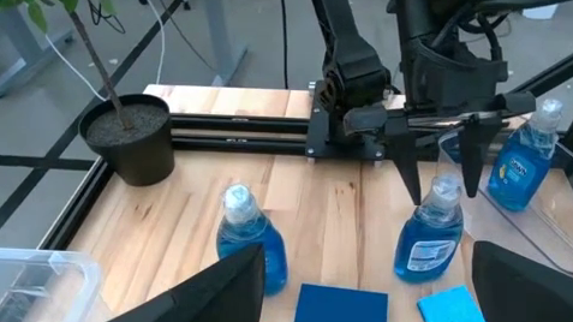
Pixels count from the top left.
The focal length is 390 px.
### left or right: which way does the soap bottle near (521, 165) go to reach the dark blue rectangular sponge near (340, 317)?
left

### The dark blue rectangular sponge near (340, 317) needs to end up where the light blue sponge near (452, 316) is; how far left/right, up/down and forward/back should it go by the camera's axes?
right by 12.8 cm, up by 0.1 cm, forward by 0.1 cm

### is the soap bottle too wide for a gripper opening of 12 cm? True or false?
false

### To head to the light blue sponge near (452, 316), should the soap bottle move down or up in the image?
down

